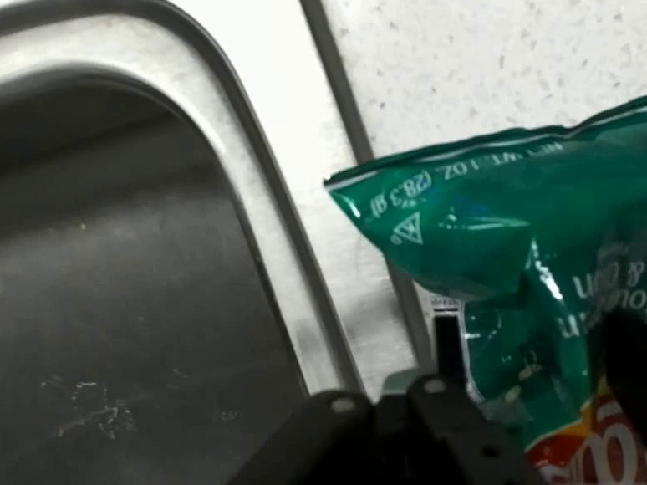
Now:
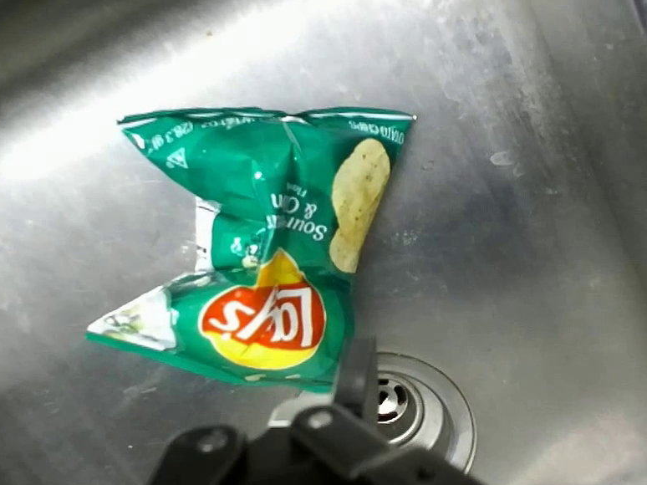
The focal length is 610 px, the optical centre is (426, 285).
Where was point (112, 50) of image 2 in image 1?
[7, 227]
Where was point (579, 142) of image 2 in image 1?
hidden
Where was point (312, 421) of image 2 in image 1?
on the gripper
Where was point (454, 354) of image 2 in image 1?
out of view
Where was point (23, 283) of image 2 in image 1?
out of view
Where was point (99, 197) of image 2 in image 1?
out of view
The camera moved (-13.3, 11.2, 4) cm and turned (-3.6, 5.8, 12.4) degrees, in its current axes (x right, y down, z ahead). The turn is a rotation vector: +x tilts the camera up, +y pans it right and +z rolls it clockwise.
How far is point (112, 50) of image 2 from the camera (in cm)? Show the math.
In image 1: (7, 227)
Lens distortion: small
With the camera's turn undone = (7, 227) rotated by (3.6, -5.8, -12.4) degrees = (-100, 289)
Disparity in y = 289 - 50 = 239 px
Pixels from centre = 289 - 285 = 4 px
Depth = (focal length * move down - pixels from centre * move ahead) / disparity = (610 * 11.2 - 4 * 4) / 239 = (6832 - 16) / 239 = 6816 / 239 = 28.5 cm
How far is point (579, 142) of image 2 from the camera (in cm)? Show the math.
In image 1: hidden, so can't triangulate
Depth: about 31.7 cm
